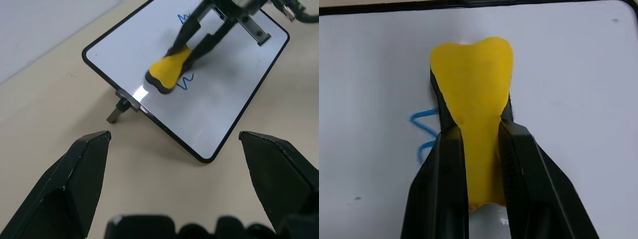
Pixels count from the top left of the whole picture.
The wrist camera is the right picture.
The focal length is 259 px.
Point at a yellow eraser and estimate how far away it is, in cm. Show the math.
Position in the image: (473, 96)
Endpoints: (470, 44), (491, 202)
Size in pixels = √((491 − 470)² + (202 − 44)²) = 159 px
Real size ≈ 6.4 cm
Depth = focal length × real size / size in pixels = 259 × 6.4 / 159 = 10.4 cm
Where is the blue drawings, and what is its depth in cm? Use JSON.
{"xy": [425, 129], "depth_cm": 11.7}
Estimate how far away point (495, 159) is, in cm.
9.7
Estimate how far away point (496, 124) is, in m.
0.101
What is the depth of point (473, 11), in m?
0.131
